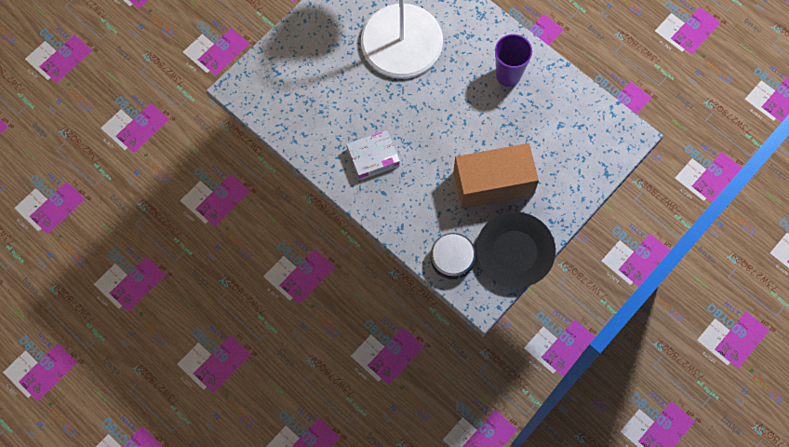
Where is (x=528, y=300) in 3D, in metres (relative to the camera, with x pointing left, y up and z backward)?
(-0.347, -0.198, -2.775)

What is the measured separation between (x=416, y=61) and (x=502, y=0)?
0.967m

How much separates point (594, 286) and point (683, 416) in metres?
0.392

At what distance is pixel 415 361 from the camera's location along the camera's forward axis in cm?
272.7

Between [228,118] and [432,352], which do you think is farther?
[228,118]

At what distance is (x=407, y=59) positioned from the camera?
85.66 inches

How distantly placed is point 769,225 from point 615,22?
0.706 meters

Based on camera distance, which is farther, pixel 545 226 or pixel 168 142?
pixel 168 142

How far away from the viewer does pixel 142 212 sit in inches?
112.56

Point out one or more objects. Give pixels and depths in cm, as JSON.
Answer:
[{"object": "plate", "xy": [515, 250], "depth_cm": 206.1}, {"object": "cup", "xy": [512, 56], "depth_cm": 215.7}]

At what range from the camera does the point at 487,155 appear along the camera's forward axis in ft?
6.691

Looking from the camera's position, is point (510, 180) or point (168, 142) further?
point (168, 142)

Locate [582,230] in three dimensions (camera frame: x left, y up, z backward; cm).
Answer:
(-49.7, -1.8, -283.4)

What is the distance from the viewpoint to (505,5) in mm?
3047

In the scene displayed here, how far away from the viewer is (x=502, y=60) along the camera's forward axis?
2.167 metres

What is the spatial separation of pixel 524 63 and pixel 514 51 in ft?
0.258

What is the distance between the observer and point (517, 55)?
7.044 ft

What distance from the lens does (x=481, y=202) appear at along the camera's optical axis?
207.9 centimetres
